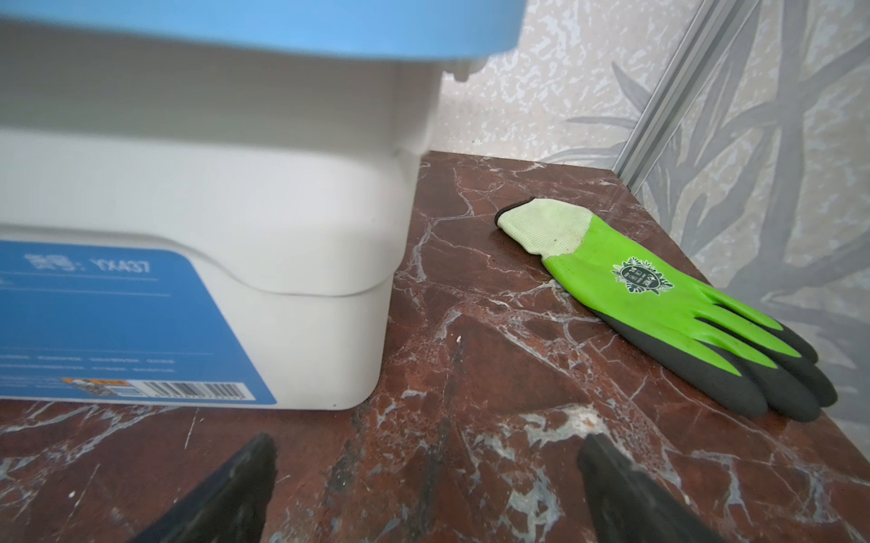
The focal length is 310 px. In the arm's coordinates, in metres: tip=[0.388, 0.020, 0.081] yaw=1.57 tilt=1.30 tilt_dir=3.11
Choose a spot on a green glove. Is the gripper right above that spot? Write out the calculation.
Green glove: at (659, 301)
Going straight down, the gripper lands at: (405, 511)
Offset right in the picture: about 0.187 m
Offset up in the picture: about 0.120 m
Picture right, in the arm's axes = (cos(yaw), sin(yaw)) = (cos(1.57), sin(1.57)) = (0.001, 1.000)
Picture up, in the arm's axes = (-sin(yaw), cos(yaw)) = (-1.000, 0.001)
Move = offset right * picture right + offset up * picture up = 0.187 * (0.001, 1.000) + 0.120 * (-1.000, 0.001) = (-0.120, 0.187) m
New position = tip + move = (0.388, 0.020) + (-0.120, 0.187) = (0.268, 0.207) m
Length of the move = sqrt((-0.120)^2 + 0.187^2) = 0.222 m
Lined up (within 0.02 m)? 0.222 >= 0.02, so no
